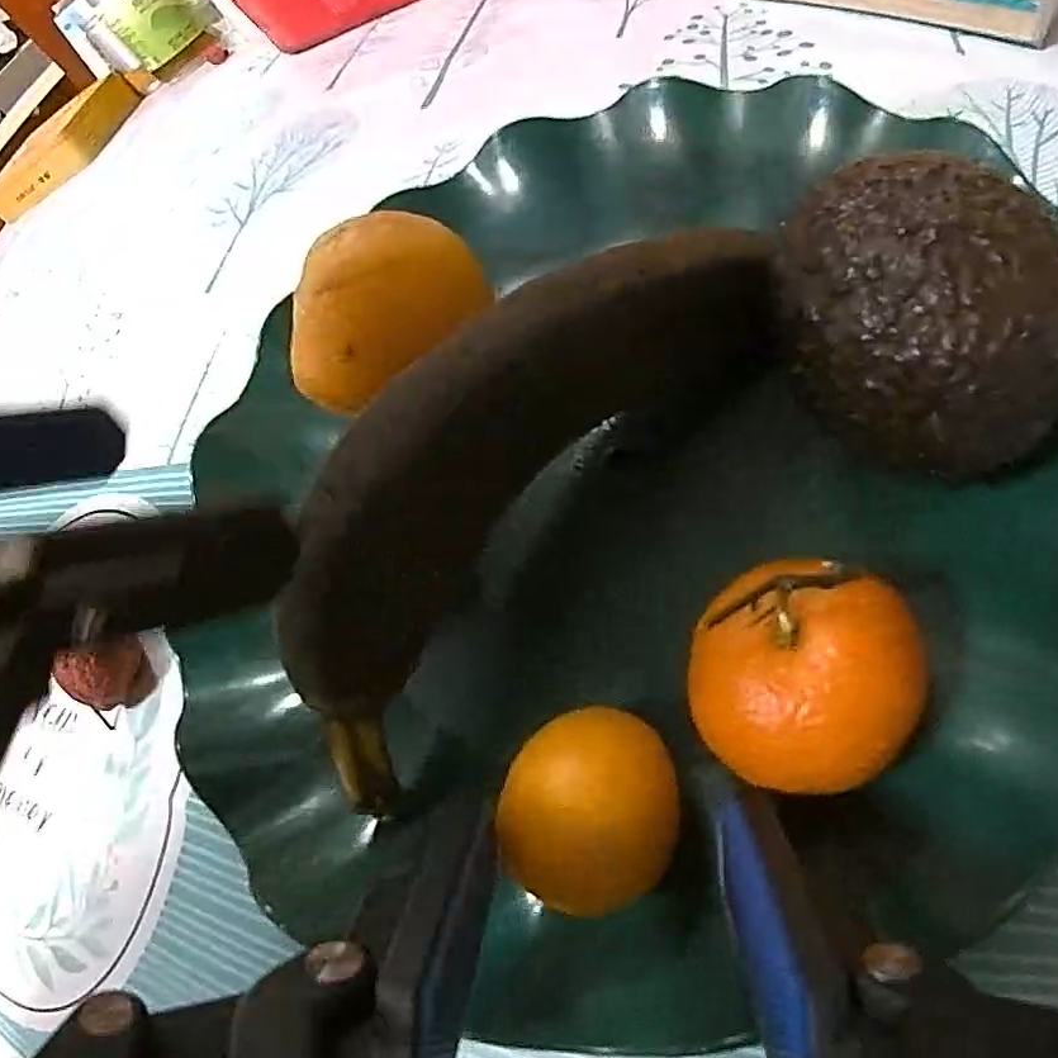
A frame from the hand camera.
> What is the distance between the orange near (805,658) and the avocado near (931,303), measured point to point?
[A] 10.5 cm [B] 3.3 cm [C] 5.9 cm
[C] 5.9 cm
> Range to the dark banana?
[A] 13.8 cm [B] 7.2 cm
[A] 13.8 cm
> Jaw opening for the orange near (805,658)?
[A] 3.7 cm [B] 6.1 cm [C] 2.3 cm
[A] 3.7 cm
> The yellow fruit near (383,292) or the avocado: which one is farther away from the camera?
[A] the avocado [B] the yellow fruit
[B] the yellow fruit
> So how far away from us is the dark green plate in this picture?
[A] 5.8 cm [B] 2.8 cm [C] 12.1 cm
[C] 12.1 cm
